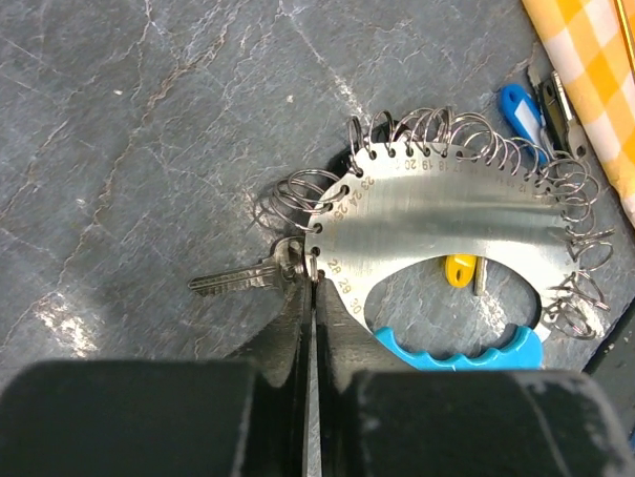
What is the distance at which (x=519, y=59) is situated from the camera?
0.216 meters

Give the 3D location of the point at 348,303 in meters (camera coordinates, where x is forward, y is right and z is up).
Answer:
(0.172, 0.013, -0.027)

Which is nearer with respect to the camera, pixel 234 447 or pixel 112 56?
pixel 234 447

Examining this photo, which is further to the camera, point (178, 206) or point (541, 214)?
point (541, 214)

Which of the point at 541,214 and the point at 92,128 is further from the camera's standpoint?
the point at 541,214

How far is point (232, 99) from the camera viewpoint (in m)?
0.156

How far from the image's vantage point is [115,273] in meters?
0.140

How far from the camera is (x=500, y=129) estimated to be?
0.211m

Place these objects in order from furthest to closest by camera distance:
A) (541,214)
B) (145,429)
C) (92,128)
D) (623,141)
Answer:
(623,141) → (541,214) → (92,128) → (145,429)

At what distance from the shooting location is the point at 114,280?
140 mm

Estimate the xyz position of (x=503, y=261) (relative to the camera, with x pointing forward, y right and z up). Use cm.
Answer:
(20.4, 9.2, -1.1)

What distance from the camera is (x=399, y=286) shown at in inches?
7.34

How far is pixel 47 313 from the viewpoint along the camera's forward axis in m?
0.132

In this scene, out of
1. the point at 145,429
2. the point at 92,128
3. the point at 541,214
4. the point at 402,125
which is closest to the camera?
the point at 145,429

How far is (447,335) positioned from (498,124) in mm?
110

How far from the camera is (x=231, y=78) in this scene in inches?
6.12

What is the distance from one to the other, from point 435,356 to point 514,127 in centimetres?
12.5

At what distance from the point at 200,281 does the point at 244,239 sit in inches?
0.88

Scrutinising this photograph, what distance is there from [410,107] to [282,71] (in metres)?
0.062

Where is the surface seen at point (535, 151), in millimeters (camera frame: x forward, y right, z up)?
(220, 117, 47)

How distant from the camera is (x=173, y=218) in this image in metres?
0.148

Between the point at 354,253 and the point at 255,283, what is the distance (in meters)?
0.042

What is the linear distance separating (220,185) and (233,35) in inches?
2.27
